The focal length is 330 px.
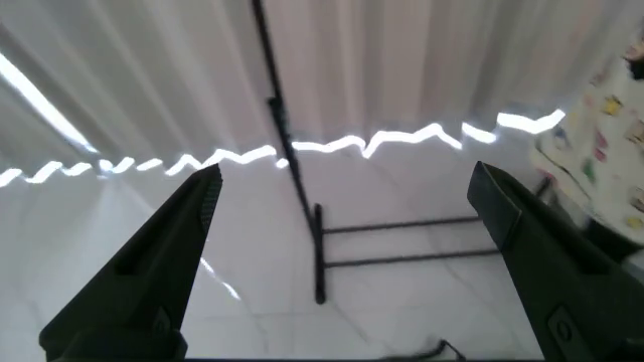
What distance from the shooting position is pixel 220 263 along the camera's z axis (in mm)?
1259

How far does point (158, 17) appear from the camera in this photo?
1031 mm

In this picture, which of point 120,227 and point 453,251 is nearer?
point 453,251

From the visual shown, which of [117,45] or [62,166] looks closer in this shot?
[117,45]

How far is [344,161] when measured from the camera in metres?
1.472

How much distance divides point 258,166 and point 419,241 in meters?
0.766

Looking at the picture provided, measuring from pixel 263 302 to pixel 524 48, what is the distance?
4.263ft

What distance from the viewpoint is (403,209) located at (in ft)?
4.318

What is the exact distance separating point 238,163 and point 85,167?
0.770 m

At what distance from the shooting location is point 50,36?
1.056 metres

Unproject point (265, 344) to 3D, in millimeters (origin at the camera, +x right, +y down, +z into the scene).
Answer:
(-176, 534, 1085)

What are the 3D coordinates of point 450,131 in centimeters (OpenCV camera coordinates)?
(57.9, -22.9, 143.7)

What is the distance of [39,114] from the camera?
131.3 cm

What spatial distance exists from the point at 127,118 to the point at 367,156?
1.023 m

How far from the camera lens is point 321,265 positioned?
118.7 centimetres

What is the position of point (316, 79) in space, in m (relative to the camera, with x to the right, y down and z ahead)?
(-0.007, -0.395, 1.254)

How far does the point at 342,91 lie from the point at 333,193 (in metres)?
0.421

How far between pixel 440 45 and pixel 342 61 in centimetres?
34.7

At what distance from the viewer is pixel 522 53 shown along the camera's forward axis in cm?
117.3

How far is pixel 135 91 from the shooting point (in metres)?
1.247

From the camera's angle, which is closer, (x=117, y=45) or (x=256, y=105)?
(x=117, y=45)

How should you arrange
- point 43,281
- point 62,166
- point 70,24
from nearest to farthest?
point 70,24 → point 43,281 → point 62,166

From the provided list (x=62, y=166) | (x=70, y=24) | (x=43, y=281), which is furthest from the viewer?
(x=62, y=166)
